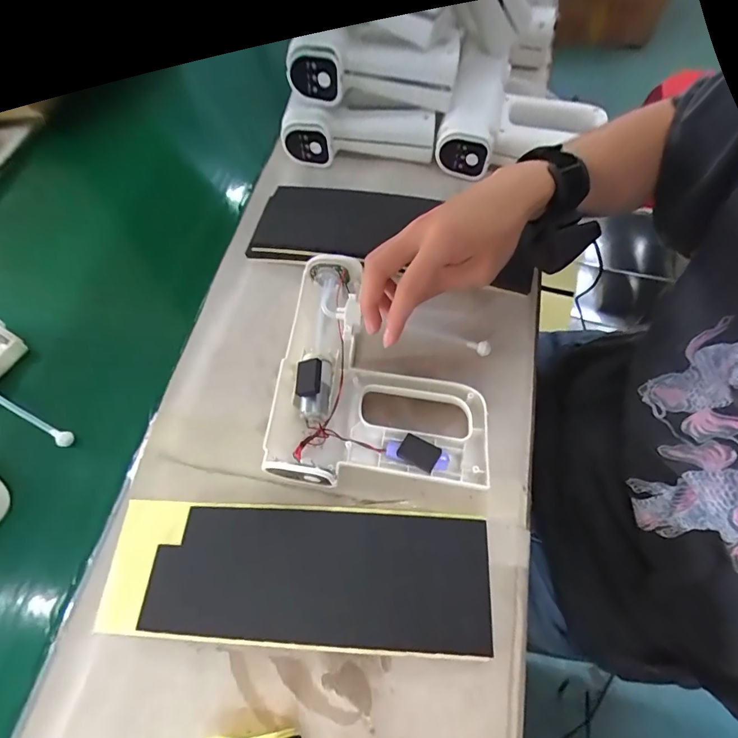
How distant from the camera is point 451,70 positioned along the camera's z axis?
464 millimetres

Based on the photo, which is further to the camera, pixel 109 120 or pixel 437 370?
pixel 109 120

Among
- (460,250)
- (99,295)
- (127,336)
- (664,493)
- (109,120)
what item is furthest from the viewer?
(127,336)

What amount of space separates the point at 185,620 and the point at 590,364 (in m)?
0.463

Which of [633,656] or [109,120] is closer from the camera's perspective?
[633,656]

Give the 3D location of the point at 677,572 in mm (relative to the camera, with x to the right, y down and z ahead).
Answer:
(250, 165, 353)

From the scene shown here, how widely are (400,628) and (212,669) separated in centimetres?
14.0

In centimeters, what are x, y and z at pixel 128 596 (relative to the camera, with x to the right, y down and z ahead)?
(-18.7, 17.7, 33.9)

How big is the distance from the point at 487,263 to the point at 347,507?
0.724 ft

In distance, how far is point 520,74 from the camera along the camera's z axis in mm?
560

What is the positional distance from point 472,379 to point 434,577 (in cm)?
17.1

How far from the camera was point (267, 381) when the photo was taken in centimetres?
42.2

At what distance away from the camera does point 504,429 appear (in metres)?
0.380

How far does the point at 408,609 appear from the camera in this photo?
12.75 inches

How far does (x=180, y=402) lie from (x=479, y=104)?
0.456m

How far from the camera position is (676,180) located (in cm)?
38.4

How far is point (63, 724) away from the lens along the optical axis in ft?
1.008

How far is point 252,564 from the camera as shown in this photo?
0.330 meters

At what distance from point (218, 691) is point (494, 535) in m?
0.230

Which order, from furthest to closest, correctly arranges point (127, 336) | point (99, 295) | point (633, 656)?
point (127, 336) → point (99, 295) → point (633, 656)

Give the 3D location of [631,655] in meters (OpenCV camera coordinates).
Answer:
(0.250, 0.273, 0.416)

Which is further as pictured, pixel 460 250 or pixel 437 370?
pixel 437 370

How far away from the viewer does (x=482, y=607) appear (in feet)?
1.053
